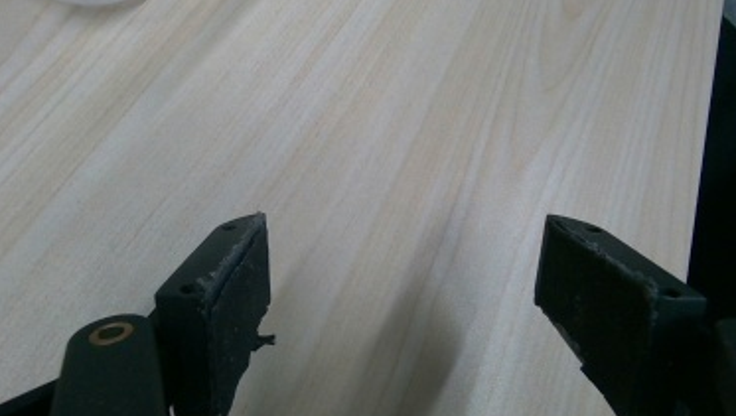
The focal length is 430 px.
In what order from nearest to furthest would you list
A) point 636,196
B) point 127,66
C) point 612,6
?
point 127,66, point 636,196, point 612,6

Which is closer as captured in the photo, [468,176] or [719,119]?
[468,176]

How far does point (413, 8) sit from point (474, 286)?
0.362ft

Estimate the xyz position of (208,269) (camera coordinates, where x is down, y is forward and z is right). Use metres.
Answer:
(0.010, 0.070, -0.026)

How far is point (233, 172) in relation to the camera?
0.133 meters

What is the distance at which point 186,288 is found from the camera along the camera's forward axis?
65 millimetres

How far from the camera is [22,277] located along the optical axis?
0.112m

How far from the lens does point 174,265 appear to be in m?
0.120

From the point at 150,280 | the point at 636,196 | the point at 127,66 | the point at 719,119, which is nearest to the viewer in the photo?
the point at 150,280

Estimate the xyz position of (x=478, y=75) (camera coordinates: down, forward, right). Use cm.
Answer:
(-5.1, 16.5, 4.2)

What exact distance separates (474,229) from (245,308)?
0.285 feet

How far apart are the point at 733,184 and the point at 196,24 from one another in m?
0.292

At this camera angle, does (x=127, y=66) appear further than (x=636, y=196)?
No

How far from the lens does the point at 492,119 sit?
15.9 centimetres

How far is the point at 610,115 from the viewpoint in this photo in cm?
17.1

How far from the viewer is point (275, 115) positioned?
0.142 meters

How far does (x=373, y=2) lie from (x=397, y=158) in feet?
0.219

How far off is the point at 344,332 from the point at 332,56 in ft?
0.315

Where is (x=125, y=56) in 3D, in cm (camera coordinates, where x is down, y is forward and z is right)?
(-4.9, 13.9, -7.9)

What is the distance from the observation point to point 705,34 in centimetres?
20.0

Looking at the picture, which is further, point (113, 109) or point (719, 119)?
point (719, 119)

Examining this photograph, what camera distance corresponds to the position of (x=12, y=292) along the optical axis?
110mm

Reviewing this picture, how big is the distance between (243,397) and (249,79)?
0.099 metres
